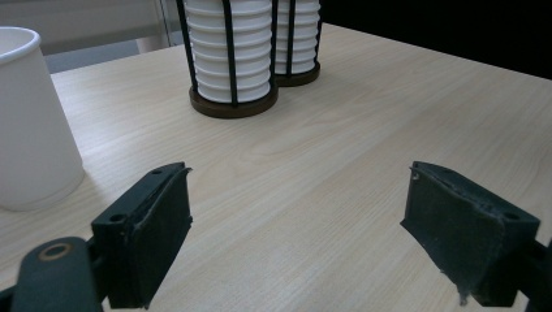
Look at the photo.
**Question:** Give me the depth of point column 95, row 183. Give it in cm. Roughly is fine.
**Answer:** 23 cm.

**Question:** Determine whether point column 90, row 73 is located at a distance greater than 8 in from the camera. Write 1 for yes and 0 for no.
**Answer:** 1

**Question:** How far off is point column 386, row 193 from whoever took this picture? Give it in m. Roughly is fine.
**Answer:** 0.23 m.

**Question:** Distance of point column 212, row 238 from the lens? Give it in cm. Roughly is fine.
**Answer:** 19 cm.

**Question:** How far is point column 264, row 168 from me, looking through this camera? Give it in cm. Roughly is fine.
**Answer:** 25 cm.

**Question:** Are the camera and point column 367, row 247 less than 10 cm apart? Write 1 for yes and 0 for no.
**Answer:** 0

